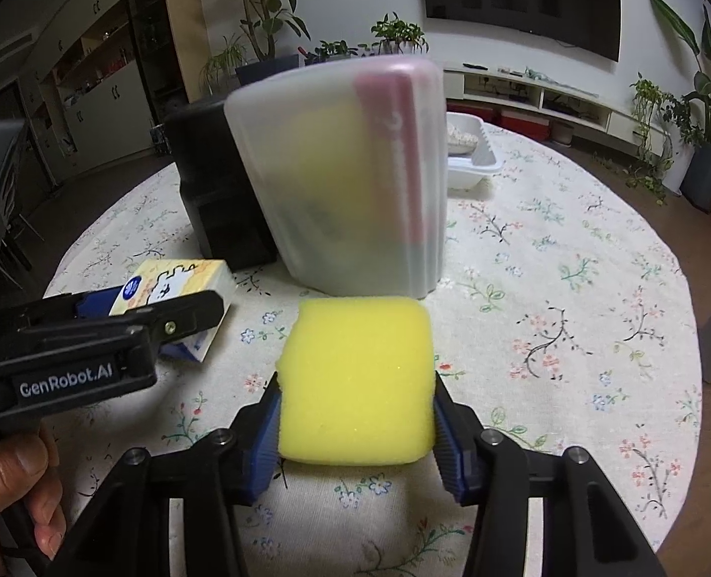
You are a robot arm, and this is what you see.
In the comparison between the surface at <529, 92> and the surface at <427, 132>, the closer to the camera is the surface at <427, 132>.
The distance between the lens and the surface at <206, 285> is 0.141 m.
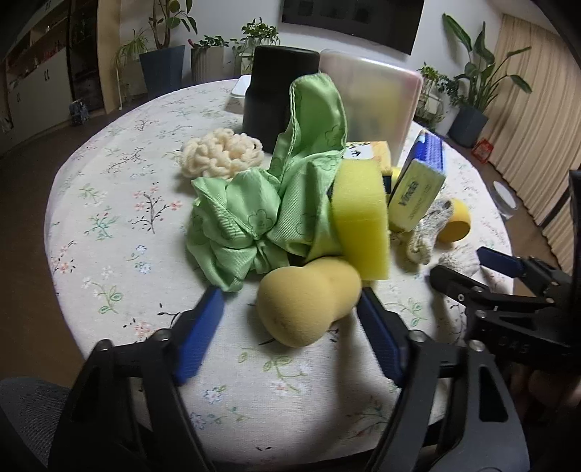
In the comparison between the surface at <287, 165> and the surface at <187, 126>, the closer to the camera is the surface at <287, 165>.
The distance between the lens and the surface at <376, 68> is 0.154 m.
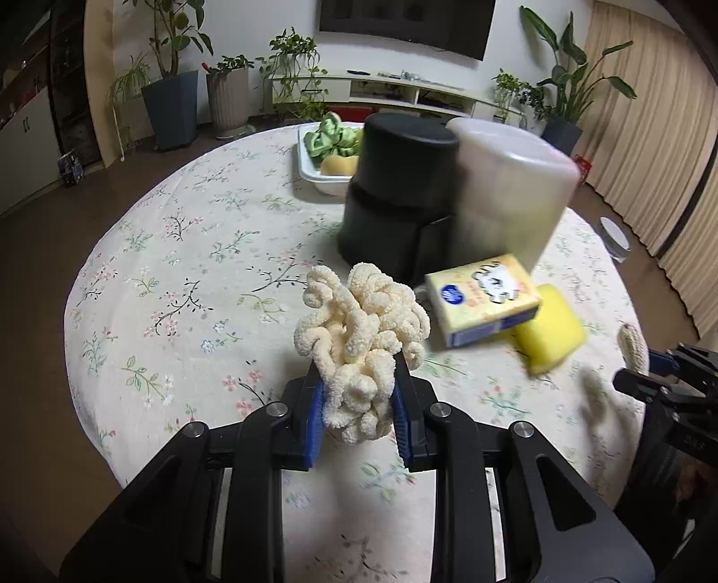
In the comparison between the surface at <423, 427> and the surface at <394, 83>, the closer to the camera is the surface at <423, 427>.
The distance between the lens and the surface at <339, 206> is 0.279 m.
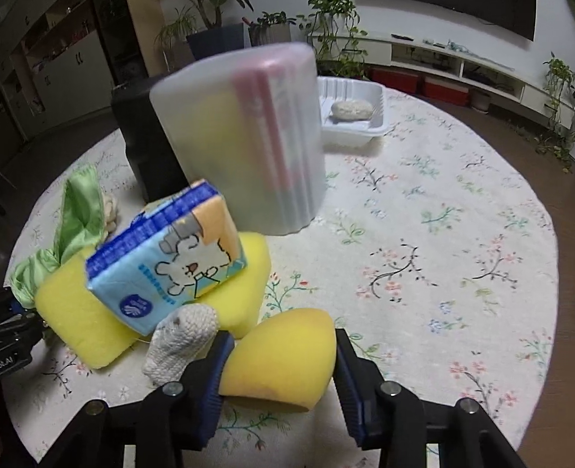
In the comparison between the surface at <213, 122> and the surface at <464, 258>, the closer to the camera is the surface at <213, 122>.
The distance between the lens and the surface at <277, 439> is 0.112 m.
